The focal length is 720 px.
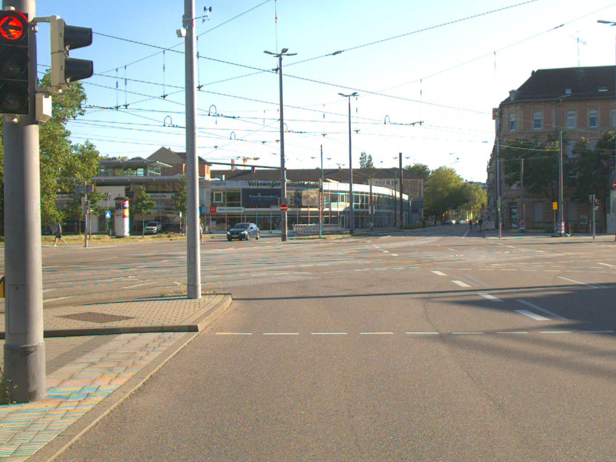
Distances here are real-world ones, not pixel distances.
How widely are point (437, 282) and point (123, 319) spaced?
403 inches

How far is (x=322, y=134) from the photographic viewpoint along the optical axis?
34.8 m

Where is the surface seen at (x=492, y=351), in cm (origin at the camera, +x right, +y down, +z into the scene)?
(228, 142, 888)

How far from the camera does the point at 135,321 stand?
10565mm

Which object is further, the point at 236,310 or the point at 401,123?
the point at 401,123

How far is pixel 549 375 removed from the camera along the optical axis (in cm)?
755

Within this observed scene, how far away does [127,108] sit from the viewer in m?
25.5

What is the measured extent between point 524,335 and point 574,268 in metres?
14.2

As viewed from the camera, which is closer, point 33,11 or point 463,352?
point 33,11

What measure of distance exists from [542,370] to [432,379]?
1.38 metres

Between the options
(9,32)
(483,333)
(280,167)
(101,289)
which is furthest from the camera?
(280,167)

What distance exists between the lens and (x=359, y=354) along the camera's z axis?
861 centimetres

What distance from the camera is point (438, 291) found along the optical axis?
16639mm

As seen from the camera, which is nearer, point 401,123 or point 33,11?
point 33,11

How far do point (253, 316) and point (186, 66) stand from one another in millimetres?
4757

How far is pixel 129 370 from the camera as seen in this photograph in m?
7.51

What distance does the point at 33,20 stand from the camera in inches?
245

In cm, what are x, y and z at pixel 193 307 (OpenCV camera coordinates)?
(-193, 123, 1220)

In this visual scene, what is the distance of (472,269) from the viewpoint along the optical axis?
22925 mm

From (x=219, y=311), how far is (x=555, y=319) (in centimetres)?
573

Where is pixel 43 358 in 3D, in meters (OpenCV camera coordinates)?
(-2.26, 1.04, 6.24)

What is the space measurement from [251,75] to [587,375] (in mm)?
14980

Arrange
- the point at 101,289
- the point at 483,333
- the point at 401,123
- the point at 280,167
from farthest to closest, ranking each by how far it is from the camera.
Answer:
the point at 280,167
the point at 401,123
the point at 101,289
the point at 483,333
